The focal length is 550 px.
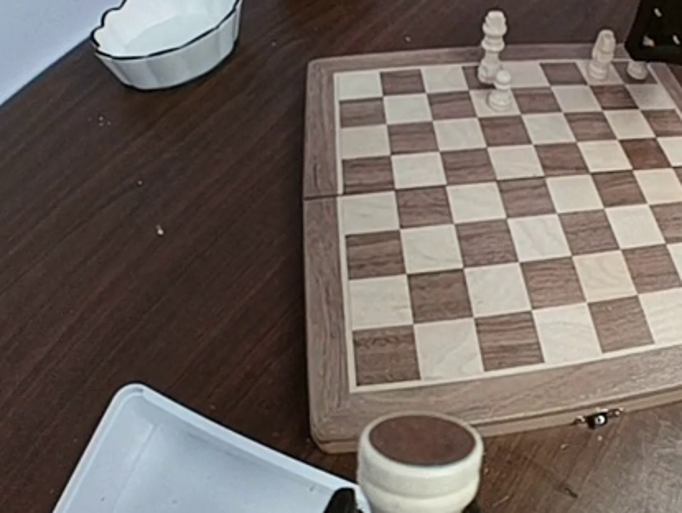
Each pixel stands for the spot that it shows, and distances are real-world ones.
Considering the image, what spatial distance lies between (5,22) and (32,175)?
200 mm

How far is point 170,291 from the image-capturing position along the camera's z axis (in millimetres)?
330

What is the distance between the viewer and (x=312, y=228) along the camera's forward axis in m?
0.313

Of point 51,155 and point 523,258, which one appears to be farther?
point 51,155

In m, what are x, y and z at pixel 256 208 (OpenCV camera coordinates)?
(-0.056, -0.031, 0.360)

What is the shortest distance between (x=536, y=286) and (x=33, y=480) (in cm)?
29.9

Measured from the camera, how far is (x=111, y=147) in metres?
0.414

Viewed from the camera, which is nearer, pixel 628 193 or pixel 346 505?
pixel 346 505

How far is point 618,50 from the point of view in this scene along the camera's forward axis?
0.390 m

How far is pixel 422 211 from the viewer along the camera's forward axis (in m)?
0.311

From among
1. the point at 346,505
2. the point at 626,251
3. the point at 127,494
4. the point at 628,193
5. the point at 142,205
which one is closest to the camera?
the point at 346,505

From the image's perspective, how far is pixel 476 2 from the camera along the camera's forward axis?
0.483 meters

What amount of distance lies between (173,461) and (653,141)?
1.158 feet

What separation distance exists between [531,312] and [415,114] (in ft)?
0.527

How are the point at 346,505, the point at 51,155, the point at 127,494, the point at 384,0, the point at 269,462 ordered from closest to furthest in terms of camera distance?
the point at 346,505 < the point at 269,462 < the point at 127,494 < the point at 51,155 < the point at 384,0

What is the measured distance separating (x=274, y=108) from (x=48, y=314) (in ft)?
0.738

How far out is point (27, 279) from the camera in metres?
0.347

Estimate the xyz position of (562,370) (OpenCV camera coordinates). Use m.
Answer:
(0.106, 0.056, 0.249)

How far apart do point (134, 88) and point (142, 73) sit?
0.038 metres

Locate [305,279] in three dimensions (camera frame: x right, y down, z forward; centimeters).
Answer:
(-1.9, 1.2, 29.5)

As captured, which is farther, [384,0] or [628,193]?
[384,0]

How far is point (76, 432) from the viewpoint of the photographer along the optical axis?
0.282 metres

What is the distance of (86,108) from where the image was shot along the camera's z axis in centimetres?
45.1
